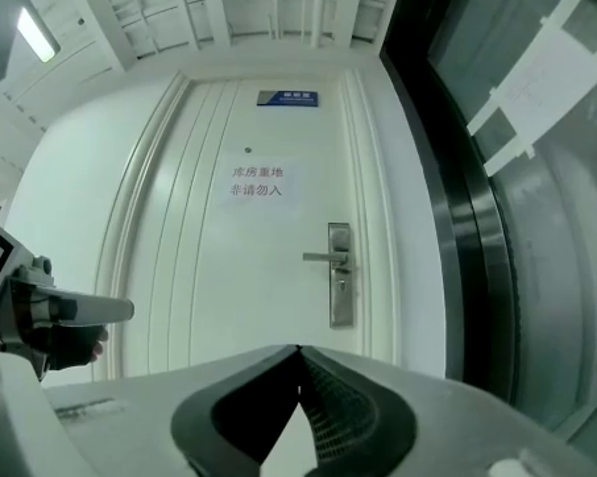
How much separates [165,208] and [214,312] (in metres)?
0.420

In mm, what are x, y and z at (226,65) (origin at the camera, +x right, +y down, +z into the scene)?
(-408, -975, 873)

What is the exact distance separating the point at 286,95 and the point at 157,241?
2.755 feet

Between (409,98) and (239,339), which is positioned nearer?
(239,339)

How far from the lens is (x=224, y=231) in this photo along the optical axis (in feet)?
2.070

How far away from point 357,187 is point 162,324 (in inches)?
31.15

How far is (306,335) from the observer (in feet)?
1.790

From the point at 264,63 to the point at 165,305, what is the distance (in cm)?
123.5

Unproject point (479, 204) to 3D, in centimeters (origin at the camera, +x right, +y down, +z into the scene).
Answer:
(60.5, -11.5, 52.5)

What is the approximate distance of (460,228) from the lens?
534 mm

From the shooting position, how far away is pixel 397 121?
0.751 metres

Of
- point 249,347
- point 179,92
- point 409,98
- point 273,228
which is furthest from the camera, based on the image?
point 179,92

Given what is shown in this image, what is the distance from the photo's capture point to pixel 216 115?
0.782 meters

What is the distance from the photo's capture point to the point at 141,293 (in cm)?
56.3

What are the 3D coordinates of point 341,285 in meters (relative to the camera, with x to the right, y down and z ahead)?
(0.131, 0.141, 0.580)

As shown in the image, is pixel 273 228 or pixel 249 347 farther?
pixel 273 228

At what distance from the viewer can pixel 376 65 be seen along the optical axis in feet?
3.003

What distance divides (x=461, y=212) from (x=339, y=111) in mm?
653

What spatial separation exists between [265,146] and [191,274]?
0.537 m

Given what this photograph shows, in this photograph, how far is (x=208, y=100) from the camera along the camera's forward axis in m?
0.815

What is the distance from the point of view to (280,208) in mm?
655

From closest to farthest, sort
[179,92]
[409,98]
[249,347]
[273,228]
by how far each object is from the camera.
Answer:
[249,347] < [273,228] < [409,98] < [179,92]
